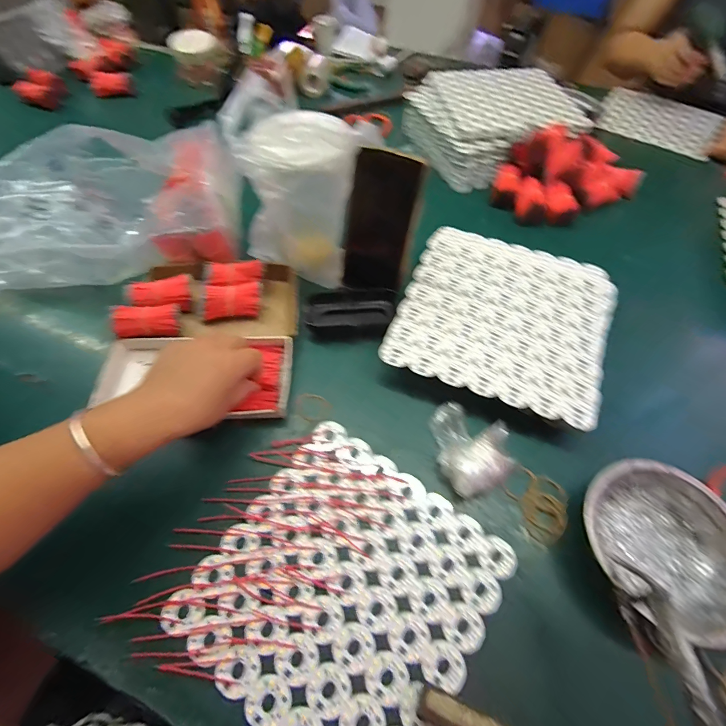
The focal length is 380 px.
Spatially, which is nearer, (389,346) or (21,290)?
(389,346)

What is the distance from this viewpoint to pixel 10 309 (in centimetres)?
49.6

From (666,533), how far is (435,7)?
2.049 meters

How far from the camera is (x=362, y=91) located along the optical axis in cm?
78.0

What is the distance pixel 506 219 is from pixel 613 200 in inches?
6.64

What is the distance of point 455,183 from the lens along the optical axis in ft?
1.994

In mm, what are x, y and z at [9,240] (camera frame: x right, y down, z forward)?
(-447, -155, 479)

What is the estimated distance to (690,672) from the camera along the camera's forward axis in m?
0.211

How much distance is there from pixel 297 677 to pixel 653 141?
0.958m

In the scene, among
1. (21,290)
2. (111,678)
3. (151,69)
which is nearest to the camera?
(111,678)

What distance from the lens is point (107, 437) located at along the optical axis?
0.888 feet

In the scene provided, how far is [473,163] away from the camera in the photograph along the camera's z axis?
593 millimetres

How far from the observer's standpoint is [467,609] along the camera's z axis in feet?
1.004

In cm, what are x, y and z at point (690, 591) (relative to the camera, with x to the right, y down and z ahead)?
(26.6, 18.5, 30.8)

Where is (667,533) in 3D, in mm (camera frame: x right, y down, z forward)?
(268, 150, 333)

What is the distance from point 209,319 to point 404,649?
1.236 feet

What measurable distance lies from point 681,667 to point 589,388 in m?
0.225

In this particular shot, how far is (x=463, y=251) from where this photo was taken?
481mm

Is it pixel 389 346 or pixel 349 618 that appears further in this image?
pixel 389 346

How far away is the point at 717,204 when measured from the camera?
0.595 metres

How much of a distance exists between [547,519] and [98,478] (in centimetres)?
38.0

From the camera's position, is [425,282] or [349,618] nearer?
[349,618]

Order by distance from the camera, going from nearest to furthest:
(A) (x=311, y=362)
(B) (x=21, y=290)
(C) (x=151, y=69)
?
(A) (x=311, y=362)
(B) (x=21, y=290)
(C) (x=151, y=69)
